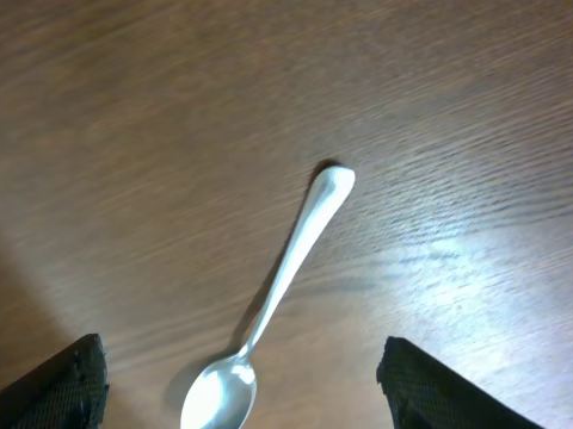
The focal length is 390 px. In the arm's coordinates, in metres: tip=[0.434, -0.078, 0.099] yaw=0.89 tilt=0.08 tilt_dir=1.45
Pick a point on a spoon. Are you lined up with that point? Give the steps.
Spoon: pixel (220, 397)
Where the gripper would land: (229, 201)
Gap right in the picture: about -0.008 m
Gap up in the picture: about -0.127 m
Picture right, in the arm's axes = (cos(yaw), sin(yaw)) = (cos(0.89), sin(0.89)) = (0.629, 0.777)
Picture up, in the arm's axes = (-sin(yaw), cos(yaw)) = (-0.777, 0.629)
Move = gap right * picture right + gap up * picture up = -0.008 * (0.629, 0.777) + (-0.127) * (-0.777, 0.629) = (0.094, -0.086) m
Goal = tip + move = (0.434, -0.078) + (0.094, -0.086) = (0.528, -0.164) m
Length of the move = sqrt(0.094^2 + (-0.086)^2) = 0.127 m
Lined up (within 0.02 m)? 0.127 >= 0.02, so no
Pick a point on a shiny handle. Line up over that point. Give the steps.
Shiny handle: pixel (334, 180)
Where the gripper would land: (229, 201)
Gap right in the picture: about 0.052 m
Gap up in the picture: about 0.012 m
Picture right, in the arm's axes = (cos(yaw), sin(yaw)) = (cos(0.89), sin(0.89)) = (0.629, 0.777)
Picture up, in the arm's axes = (-sin(yaw), cos(yaw)) = (-0.777, 0.629)
Move = gap right * picture right + gap up * picture up = 0.052 * (0.629, 0.777) + 0.012 * (-0.777, 0.629) = (0.023, 0.048) m
Goal = tip + move = (0.434, -0.078) + (0.023, 0.048) = (0.457, -0.030) m
Length of the move = sqrt(0.023^2 + 0.048^2) = 0.053 m
Lined up to begin with (within 0.02 m)? 0.053 >= 0.02, so no
